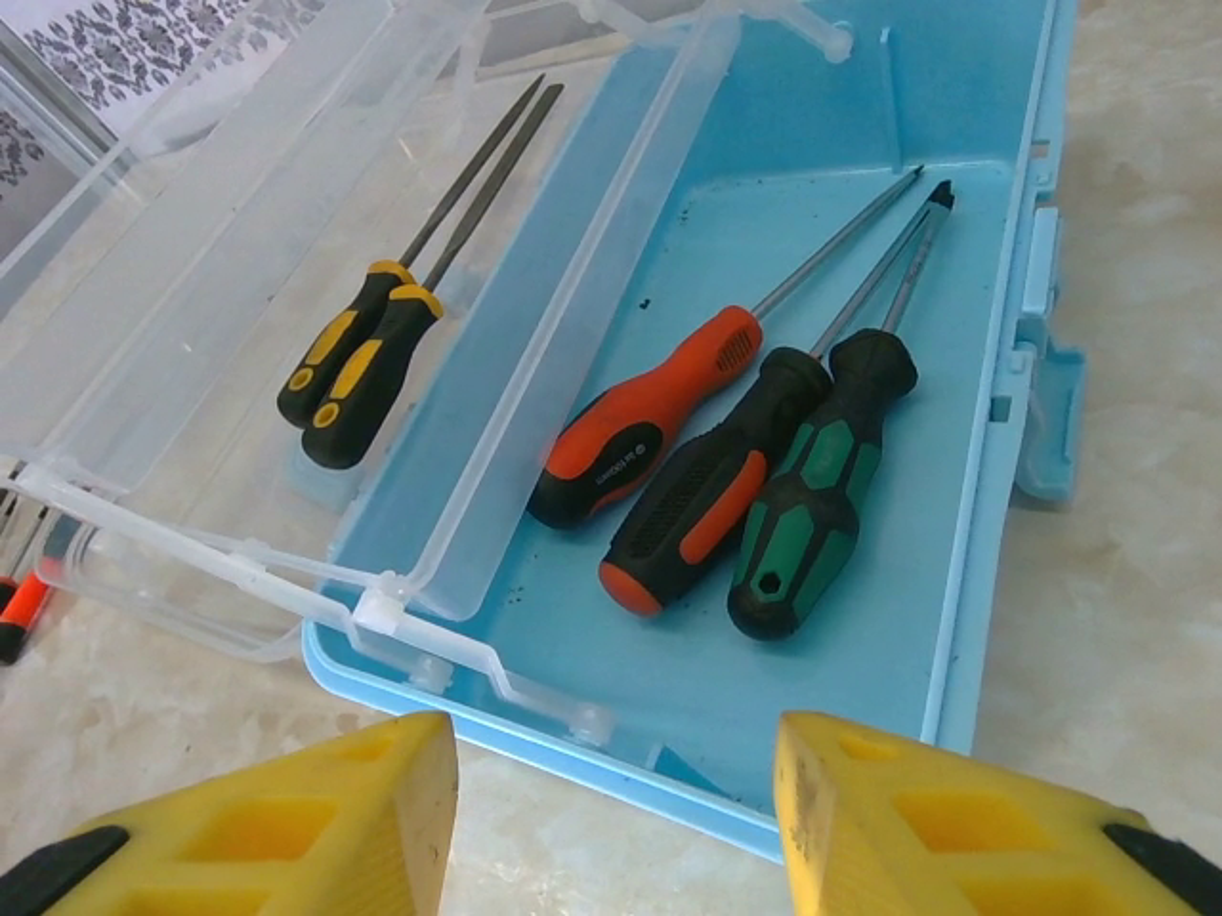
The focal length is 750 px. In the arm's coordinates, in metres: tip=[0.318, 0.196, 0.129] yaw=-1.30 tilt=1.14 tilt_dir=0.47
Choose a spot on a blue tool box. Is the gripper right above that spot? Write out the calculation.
Blue tool box: pixel (898, 630)
Going straight down, the gripper lands at: (720, 824)
Error right in the image ≈ 0.036 m
Error up in the image ≈ 0.058 m
Image right, in the arm's axes = (cos(yaw), sin(yaw)) = (cos(-1.30), sin(-1.30)) = (0.267, -0.964)
Image up, in the arm's axes = (-sin(yaw), cos(yaw)) = (0.964, 0.267)
Move = error right × image right + error up × image up = 0.036 × (0.267, -0.964) + 0.058 × (0.964, 0.267) = (0.066, -0.019) m
Target = tip + move = (0.318, 0.196) + (0.066, -0.019) = (0.384, 0.177) m
Length of the move = √(0.066² + (-0.019)²) = 0.069 m
Lined up (within 0.02 m)? 0.069 ≥ 0.02, so no
